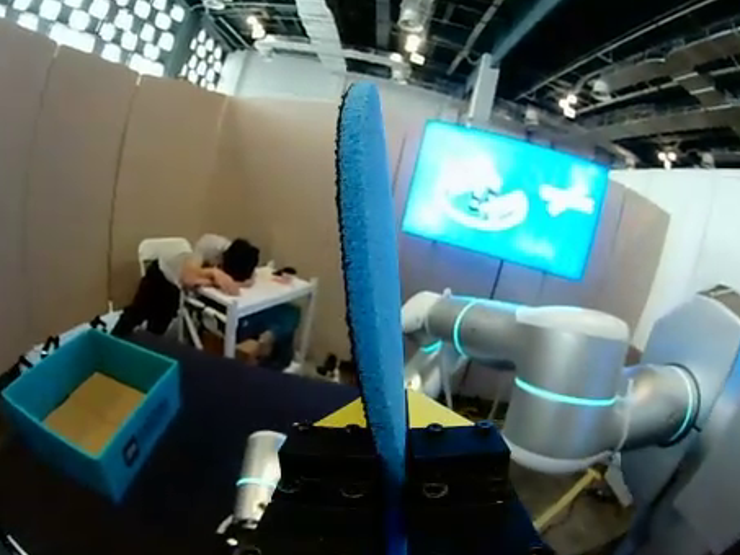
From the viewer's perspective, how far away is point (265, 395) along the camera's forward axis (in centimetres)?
92.9

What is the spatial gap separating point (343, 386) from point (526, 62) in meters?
6.395

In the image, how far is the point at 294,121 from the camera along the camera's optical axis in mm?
2261

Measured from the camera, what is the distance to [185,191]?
236.4 cm

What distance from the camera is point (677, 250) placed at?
2.060m

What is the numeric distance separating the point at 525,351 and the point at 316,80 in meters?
7.624

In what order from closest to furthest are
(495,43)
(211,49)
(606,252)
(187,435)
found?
(187,435), (606,252), (495,43), (211,49)

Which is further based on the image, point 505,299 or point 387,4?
point 387,4

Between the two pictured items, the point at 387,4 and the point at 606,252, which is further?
the point at 387,4

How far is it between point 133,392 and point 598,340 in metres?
0.992

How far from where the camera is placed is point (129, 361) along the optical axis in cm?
71.7

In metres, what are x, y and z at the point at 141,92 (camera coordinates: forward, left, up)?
(1.744, 1.618, 1.235)

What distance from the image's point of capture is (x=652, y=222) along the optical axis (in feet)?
6.628

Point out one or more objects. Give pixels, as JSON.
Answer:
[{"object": "insole", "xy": [366, 283]}]

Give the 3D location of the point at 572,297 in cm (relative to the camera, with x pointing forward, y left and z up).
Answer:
(206.0, -136.9, -15.6)

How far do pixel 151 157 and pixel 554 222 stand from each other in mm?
2660

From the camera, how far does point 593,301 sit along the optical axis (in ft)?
6.875

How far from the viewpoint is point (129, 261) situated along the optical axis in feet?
7.001
